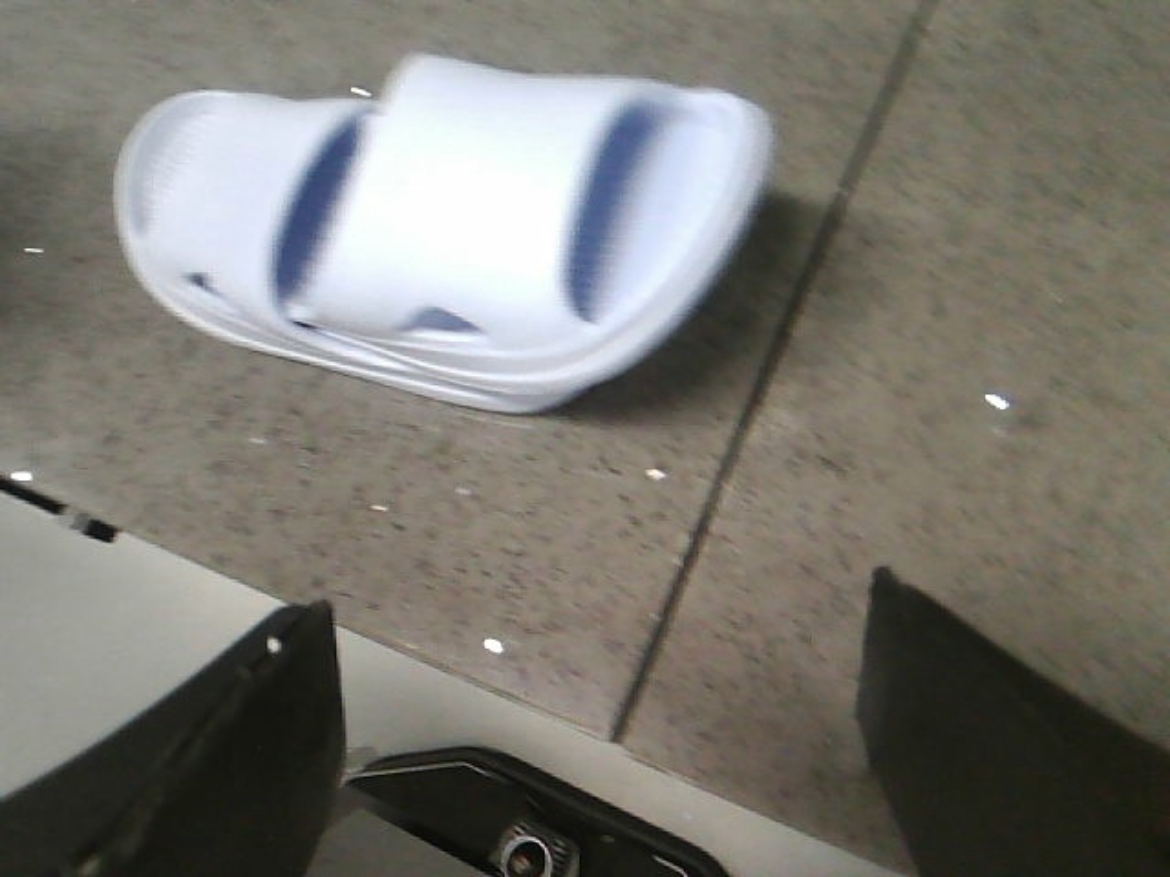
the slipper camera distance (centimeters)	26
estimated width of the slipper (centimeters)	12
